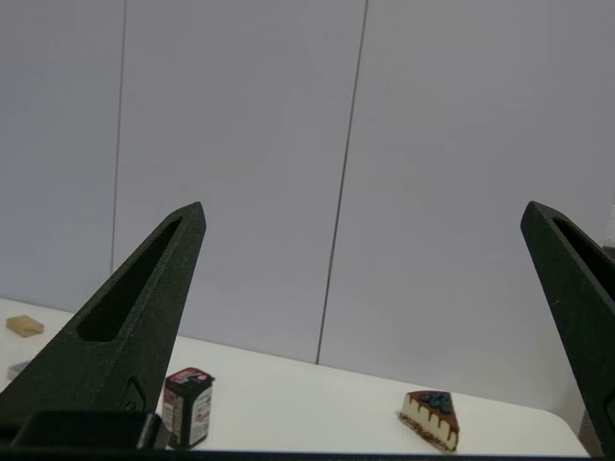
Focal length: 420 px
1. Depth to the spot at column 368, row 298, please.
about 68.4 centimeters
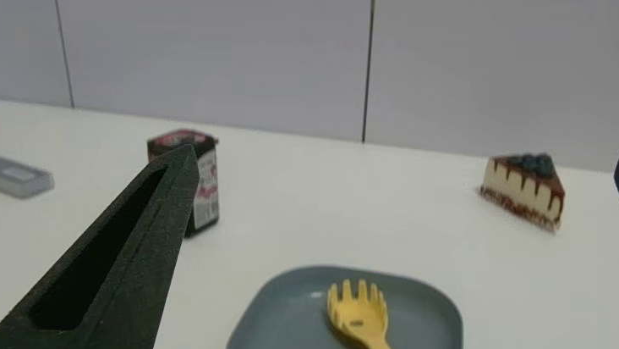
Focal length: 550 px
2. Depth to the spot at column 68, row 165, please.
about 60.5 centimeters
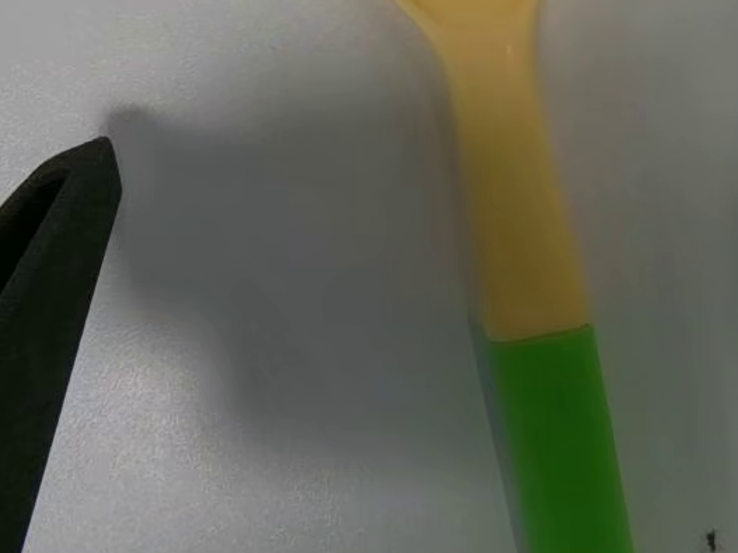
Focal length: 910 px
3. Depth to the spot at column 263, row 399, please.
about 13.8 centimeters
